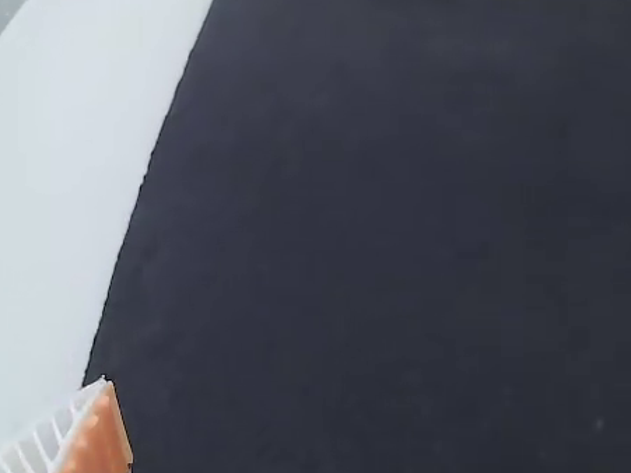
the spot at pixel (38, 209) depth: 556 millimetres
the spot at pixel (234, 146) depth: 583 millimetres
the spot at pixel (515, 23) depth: 700 millimetres
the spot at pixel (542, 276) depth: 463 millimetres
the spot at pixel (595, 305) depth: 442 millimetres
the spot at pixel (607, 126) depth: 572 millimetres
